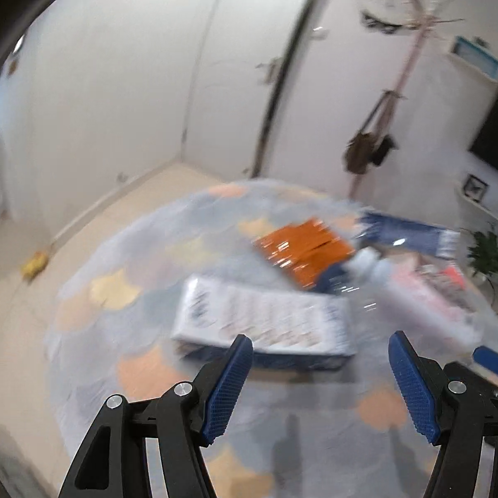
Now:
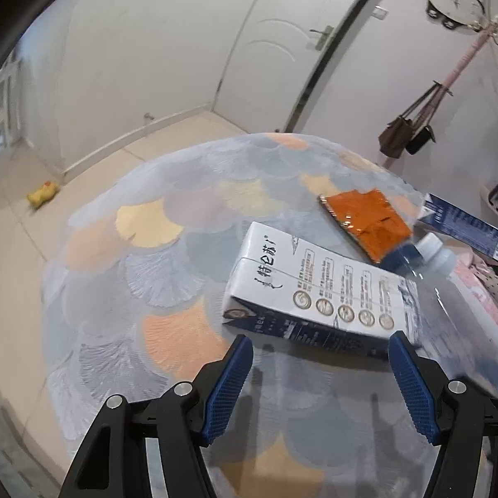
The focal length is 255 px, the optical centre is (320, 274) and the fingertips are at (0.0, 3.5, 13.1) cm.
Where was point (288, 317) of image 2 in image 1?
[222, 347]
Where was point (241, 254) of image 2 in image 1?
[182, 304]
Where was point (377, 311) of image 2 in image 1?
[299, 331]
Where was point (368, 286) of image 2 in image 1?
[290, 311]
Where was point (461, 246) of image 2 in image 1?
[405, 252]
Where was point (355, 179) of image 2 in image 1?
[292, 213]
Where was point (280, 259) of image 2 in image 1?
[212, 302]
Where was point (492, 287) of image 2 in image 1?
[439, 285]
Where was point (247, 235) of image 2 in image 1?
[185, 287]
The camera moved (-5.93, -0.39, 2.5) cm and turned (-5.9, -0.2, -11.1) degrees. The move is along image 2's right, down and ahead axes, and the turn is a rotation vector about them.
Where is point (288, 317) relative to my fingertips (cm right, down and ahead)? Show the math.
Match in image 1: (222, 347)
Lens distortion: too large to triangulate
Estimated depth ~ 13.3 cm
Right of the camera = (x - centre x) * depth / focal length = (288 - 320) * 13.3 / 255 = -1.7 cm
Down from the camera = (y - centre y) * depth / focal length = (317 - 274) * 13.3 / 255 = 2.2 cm
From the fingertips = (right, down, depth) - fingertips = (-1.7, 2.2, 13.3) - (0.0, 3.5, 13.1) = (-1.7, -1.3, 0.2) cm
Between the fingers? maybe
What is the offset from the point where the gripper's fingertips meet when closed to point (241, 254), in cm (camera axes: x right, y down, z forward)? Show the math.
Match in image 1: (182, 304)
Lens distortion: too large to triangulate
Estimated depth ~ 13.9 cm
Right of the camera = (x - centre x) * depth / focal length = (241 - 320) * 13.9 / 255 = -4.3 cm
Down from the camera = (y - centre y) * depth / focal length = (254 - 274) * 13.9 / 255 = -1.1 cm
From the fingertips = (right, down, depth) - fingertips = (-4.3, -1.1, 13.9) - (0.0, 3.5, 13.1) = (-4.3, -4.6, 0.8) cm
Between the fingers? no
